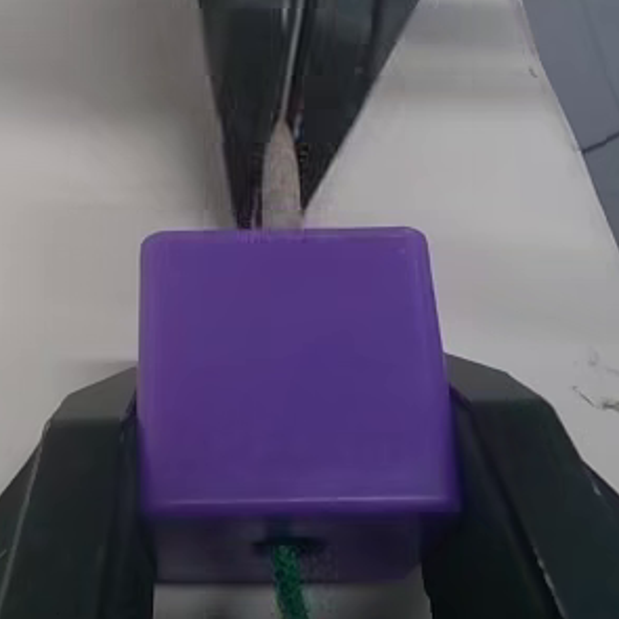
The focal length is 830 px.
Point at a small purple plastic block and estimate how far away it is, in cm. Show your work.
Pixel: (294, 395)
Edge pixels: (294, 232), (299, 543)
Span in the image = sqrt((299 - 294)^2 + (543 - 232)^2) = 311 px
True span ≈ 3.0 cm
Distance from the camera = focal length * true span / span in the image = 830 * 3.0 / 311 = 8.0 cm
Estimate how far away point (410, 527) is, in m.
0.07
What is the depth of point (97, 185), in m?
0.12
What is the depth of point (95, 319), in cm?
10.9
